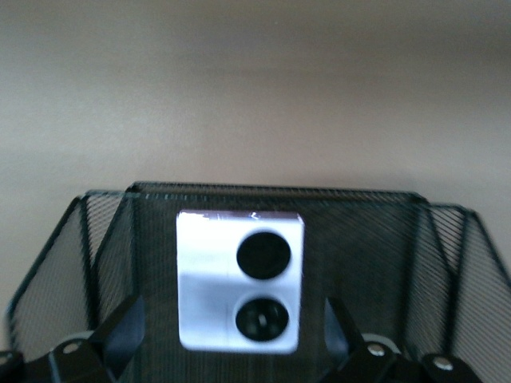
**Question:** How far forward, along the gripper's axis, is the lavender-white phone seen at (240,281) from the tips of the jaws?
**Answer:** The remaining forward travel before the fingers are even with the lavender-white phone seen at (240,281) is 72 millimeters.

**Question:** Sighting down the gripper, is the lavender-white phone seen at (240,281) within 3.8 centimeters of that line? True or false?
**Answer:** True.

